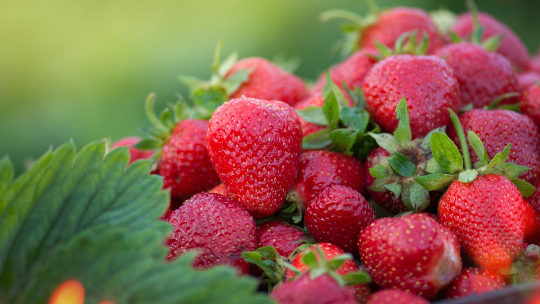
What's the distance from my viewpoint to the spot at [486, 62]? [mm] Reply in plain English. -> The range from the camera to the spot at [486, 62] is 260 mm.
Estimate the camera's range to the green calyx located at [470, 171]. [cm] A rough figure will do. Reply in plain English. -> The depth of the green calyx located at [470, 171] is 21 cm.
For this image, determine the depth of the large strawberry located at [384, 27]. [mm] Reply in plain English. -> In camera coordinates, the large strawberry located at [384, 27] has a depth of 307 mm.
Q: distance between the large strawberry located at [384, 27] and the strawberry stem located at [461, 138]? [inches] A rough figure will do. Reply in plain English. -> The actual distance between the large strawberry located at [384, 27] and the strawberry stem located at [461, 138] is close to 4 in.
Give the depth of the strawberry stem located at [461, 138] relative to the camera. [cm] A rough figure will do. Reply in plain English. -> Along the camera's viewing axis, the strawberry stem located at [461, 138] is 22 cm out.
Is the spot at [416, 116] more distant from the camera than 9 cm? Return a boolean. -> true
